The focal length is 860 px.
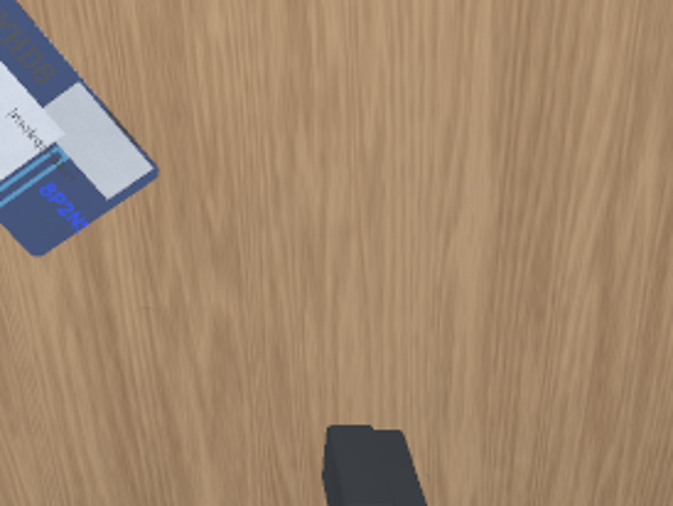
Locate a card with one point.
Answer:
(6, 111)

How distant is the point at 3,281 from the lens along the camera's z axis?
0.281 m

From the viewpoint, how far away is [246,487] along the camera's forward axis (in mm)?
344

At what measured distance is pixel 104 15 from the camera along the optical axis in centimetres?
23.9

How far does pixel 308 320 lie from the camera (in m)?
0.307

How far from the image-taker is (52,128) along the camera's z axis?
0.834 feet

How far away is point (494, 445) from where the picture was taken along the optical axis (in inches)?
13.74
